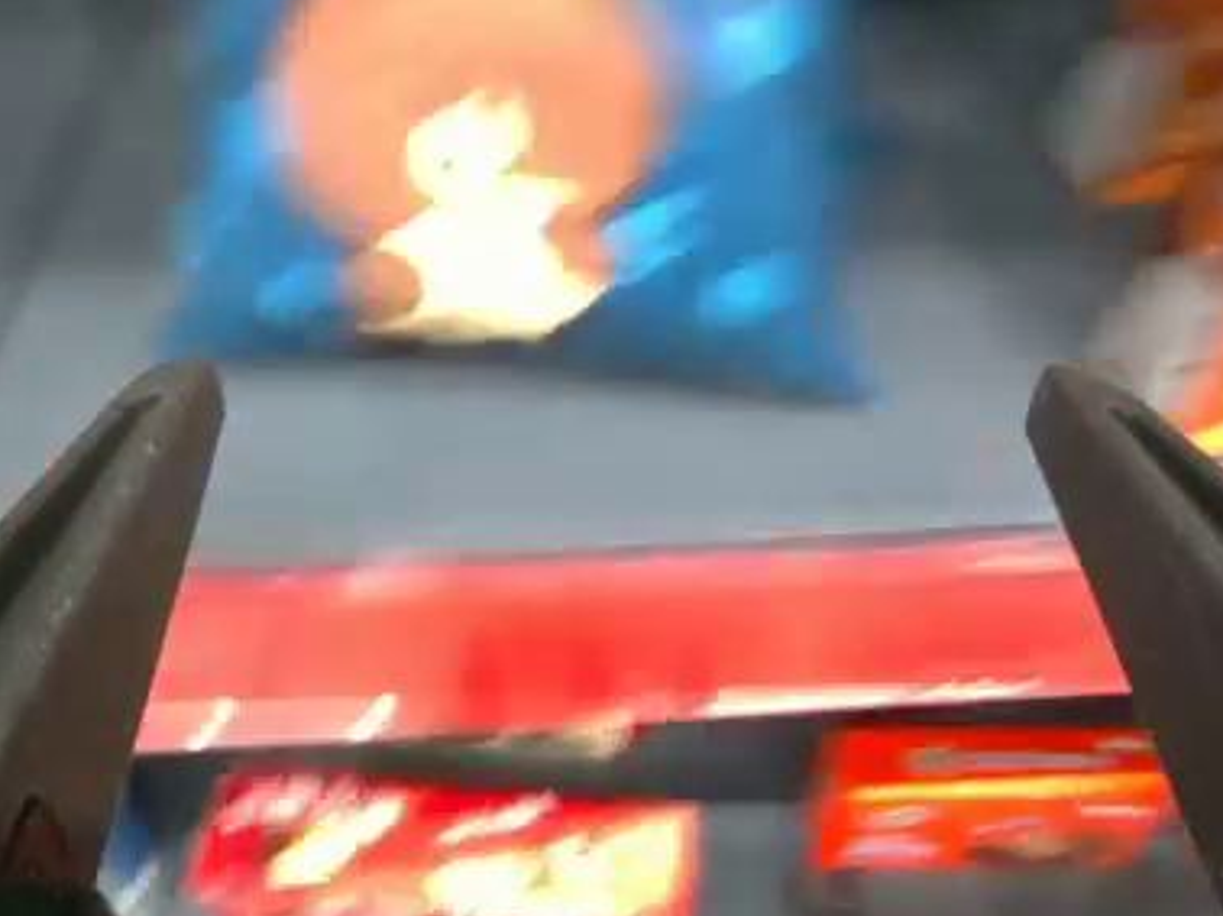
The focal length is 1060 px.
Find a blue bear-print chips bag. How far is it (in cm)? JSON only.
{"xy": [522, 50], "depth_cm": 23.1}
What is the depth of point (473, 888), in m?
0.510
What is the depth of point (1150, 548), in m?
0.098
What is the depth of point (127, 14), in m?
0.419
